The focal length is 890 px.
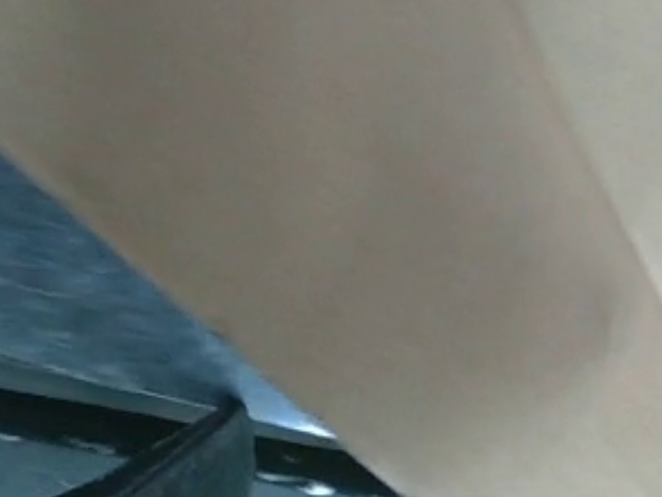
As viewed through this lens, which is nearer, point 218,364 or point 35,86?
point 35,86

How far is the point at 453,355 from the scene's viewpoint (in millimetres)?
146

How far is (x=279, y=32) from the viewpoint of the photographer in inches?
4.36

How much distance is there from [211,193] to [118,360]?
2.9 cm

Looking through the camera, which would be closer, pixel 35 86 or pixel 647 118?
pixel 35 86

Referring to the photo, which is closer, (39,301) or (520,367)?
(39,301)

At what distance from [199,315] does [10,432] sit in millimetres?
31

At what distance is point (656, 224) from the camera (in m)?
0.144

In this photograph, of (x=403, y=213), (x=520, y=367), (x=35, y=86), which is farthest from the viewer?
(x=520, y=367)

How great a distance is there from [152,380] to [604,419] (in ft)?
0.285

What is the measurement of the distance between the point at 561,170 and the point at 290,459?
0.215ft

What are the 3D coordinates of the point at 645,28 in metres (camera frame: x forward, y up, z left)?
(0.124, 0.032, -0.045)

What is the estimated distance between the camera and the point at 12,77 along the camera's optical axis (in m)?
0.106

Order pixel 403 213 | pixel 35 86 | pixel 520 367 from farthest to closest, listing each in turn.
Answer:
pixel 520 367 > pixel 403 213 > pixel 35 86

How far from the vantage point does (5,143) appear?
110 millimetres

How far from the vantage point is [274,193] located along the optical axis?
4.79 inches

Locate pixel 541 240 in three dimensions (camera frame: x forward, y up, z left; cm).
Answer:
(13.9, 0.1, -3.4)

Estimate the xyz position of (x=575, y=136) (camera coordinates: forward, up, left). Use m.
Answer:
(0.130, 0.017, -0.036)

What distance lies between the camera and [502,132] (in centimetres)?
12.6

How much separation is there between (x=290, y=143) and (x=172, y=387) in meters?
0.042

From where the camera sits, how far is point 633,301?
5.99 inches

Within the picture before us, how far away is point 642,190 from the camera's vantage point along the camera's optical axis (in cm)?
13.9
